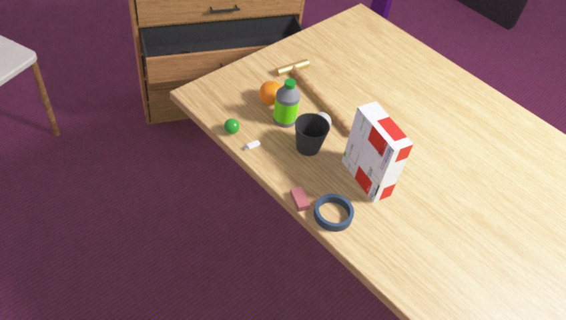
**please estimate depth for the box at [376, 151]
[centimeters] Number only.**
119

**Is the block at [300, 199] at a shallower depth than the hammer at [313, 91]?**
yes

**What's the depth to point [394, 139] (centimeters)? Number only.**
115

